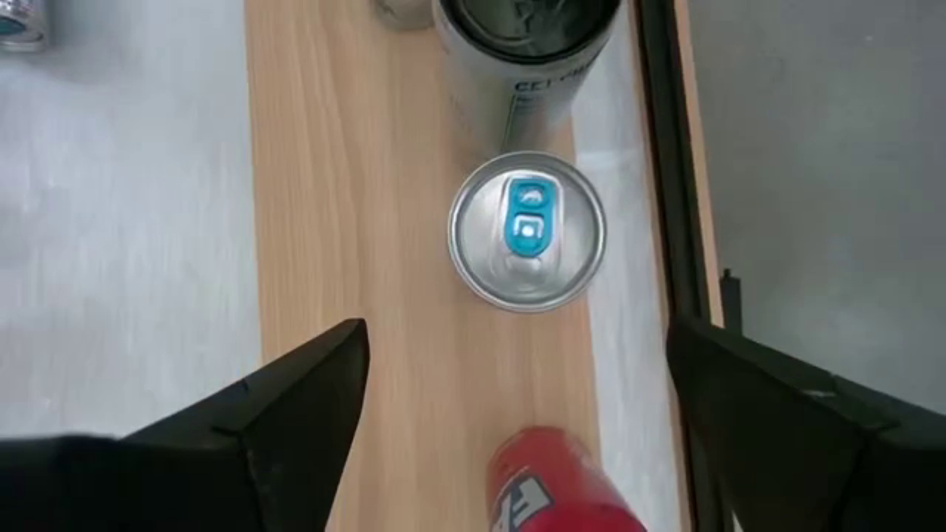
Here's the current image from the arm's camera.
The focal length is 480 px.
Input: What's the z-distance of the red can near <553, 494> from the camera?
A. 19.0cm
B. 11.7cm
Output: A
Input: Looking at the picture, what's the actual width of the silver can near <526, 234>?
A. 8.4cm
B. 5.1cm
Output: B
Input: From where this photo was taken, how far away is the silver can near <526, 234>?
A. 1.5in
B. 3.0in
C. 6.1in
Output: C
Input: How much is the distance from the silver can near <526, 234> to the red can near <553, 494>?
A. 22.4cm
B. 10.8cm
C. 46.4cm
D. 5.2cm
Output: B
